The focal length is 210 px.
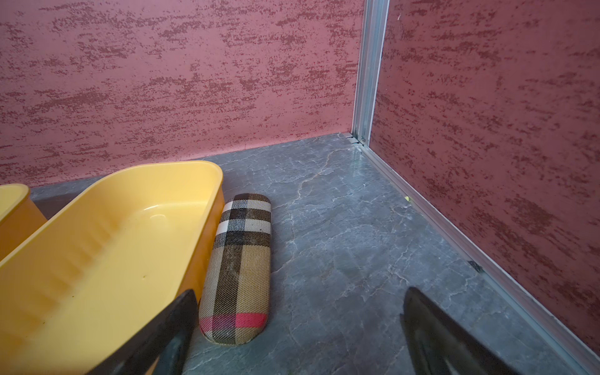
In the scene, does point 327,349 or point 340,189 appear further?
point 340,189

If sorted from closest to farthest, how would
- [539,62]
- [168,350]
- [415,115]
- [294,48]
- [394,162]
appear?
[168,350], [539,62], [415,115], [294,48], [394,162]

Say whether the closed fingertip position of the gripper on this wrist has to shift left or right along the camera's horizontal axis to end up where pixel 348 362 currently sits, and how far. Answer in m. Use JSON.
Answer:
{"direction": "right", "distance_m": 0.041}

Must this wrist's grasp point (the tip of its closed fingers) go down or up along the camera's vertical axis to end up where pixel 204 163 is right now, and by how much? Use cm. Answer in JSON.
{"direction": "up", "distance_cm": 7.5}

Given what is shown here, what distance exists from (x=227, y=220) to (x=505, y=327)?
0.894 ft

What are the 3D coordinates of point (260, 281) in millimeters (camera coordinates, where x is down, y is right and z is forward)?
(82, -32, 189)

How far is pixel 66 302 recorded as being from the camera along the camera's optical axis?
20.9 centimetres

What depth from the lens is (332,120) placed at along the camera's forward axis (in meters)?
0.50

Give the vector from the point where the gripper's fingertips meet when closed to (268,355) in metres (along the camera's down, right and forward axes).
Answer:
(0.080, -0.023, 0.076)

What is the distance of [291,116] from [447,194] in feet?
1.06

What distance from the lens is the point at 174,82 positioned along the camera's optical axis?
377 mm

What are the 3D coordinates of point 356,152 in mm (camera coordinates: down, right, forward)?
(-58, 118, 411)

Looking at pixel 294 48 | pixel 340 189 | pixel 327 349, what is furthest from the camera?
pixel 294 48

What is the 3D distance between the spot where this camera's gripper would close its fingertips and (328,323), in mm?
117

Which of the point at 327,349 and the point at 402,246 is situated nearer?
the point at 327,349

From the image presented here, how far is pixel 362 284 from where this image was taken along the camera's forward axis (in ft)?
0.70

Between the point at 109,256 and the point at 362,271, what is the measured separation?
29.4cm

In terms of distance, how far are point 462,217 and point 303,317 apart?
0.890 feet

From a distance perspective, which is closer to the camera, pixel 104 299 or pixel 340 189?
pixel 104 299

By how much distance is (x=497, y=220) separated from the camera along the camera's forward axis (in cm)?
26.0

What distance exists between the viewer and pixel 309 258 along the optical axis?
0.24 metres

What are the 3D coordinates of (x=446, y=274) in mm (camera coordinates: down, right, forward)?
(87, 155, 216)

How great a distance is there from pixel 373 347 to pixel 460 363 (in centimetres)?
13.5

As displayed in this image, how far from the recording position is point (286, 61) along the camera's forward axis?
0.41 m

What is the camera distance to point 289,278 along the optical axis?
221mm

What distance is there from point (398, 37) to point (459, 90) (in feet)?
0.50

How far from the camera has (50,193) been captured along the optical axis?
36.3 centimetres
